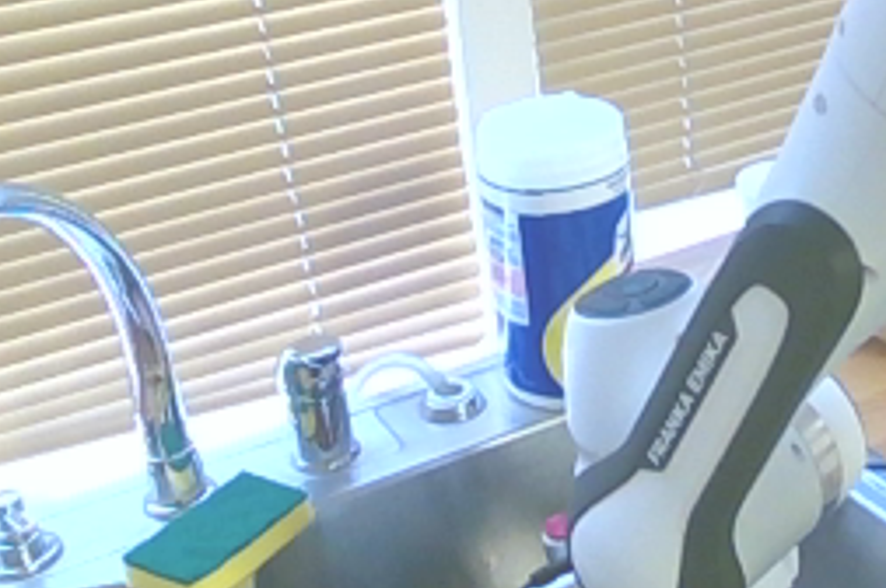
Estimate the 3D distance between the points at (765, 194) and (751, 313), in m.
0.051
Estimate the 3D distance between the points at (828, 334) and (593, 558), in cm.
17.8
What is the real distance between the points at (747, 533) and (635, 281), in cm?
17.3
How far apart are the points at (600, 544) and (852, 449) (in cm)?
15.1
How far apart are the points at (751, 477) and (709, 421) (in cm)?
3.2
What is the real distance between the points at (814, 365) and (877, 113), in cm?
10.9
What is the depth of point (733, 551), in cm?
64.1
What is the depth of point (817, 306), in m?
0.560
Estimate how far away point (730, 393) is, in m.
0.594
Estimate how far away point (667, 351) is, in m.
0.735
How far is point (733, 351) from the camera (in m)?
0.587
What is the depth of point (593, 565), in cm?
65.7
